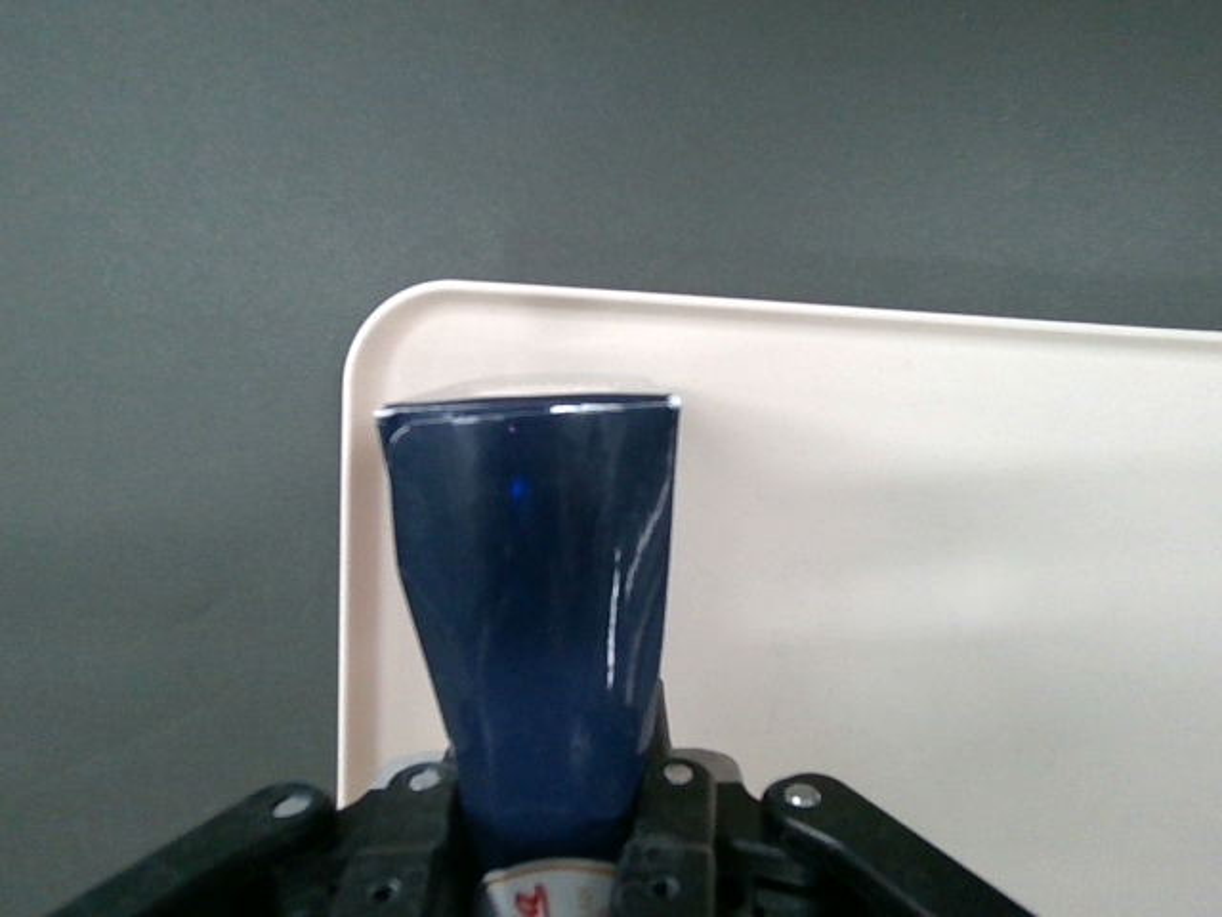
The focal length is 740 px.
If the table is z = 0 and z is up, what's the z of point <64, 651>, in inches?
0.0
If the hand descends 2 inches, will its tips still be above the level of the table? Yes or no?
Yes.
